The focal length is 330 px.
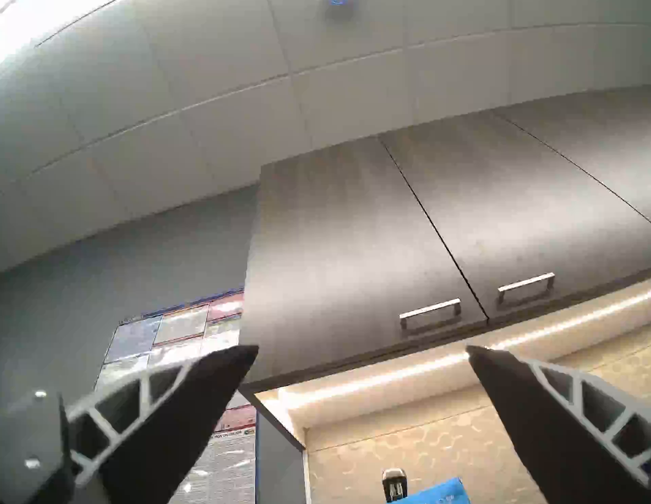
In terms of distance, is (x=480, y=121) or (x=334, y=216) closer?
(x=334, y=216)

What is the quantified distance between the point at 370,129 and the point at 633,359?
1.650 m

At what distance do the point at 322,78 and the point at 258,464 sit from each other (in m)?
1.709

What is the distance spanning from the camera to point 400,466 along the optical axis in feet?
2.245

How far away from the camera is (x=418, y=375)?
0.703m

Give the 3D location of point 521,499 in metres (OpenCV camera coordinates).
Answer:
(0.392, 0.508, 0.550)

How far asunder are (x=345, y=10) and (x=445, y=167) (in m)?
1.103

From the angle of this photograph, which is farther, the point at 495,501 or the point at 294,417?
the point at 294,417

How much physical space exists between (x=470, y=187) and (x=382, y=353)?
0.528 meters

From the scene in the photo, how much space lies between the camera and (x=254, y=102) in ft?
5.667

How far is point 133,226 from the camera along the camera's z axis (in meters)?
2.024

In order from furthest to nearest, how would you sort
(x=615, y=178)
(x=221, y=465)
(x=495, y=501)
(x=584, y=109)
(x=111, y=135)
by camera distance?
(x=111, y=135)
(x=584, y=109)
(x=221, y=465)
(x=615, y=178)
(x=495, y=501)

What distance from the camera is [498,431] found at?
0.671 metres

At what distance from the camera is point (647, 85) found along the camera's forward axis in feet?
3.772

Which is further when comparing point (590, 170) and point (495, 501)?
point (590, 170)

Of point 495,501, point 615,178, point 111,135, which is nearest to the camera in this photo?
point 495,501

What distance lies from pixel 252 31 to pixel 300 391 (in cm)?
161.5

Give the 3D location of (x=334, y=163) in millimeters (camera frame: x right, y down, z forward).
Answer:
(28, -305, 1131)

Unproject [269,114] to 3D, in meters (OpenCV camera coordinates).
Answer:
(-0.303, -0.734, 1.774)

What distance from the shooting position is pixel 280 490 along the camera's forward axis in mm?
770

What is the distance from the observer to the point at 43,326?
1.504 meters

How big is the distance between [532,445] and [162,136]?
6.746ft

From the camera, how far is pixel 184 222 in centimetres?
188.9
